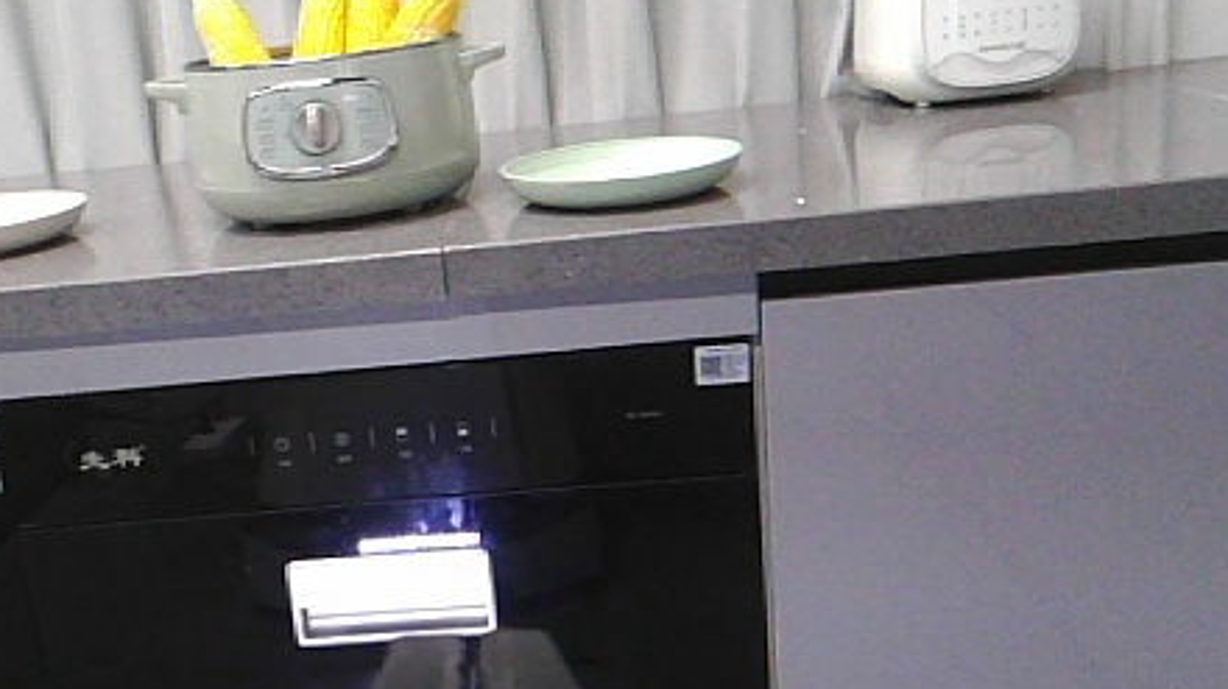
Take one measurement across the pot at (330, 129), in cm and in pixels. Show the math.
Actual span: about 13.0 cm
Endpoints: (323, 57), (340, 215)
Span in the image = sqrt((340 - 323)^2 + (215 - 57)^2) = 159 px
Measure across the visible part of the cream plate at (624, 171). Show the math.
Actual span: about 18.6 cm
Endpoints: (510, 182), (735, 162)
Span in the image = sqrt((735 - 510)^2 + (182 - 162)^2) = 226 px
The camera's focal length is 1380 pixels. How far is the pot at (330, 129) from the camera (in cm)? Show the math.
Distance from the camera = focal length * actual span / span in the image = 1380 * 13.0 / 159 = 112.8 cm
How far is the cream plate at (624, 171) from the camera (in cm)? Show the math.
Distance from the camera = focal length * actual span / span in the image = 1380 * 18.6 / 226 = 113.6 cm
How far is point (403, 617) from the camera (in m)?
1.12
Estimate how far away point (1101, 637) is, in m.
1.10
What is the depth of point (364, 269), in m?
1.02
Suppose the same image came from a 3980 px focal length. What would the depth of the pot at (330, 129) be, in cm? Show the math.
Distance from the camera = focal length * actual span / span in the image = 3980 * 13.0 / 159 = 325.4 cm
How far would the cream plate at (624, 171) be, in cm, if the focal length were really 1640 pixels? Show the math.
Distance from the camera = focal length * actual span / span in the image = 1640 * 18.6 / 226 = 135.0 cm
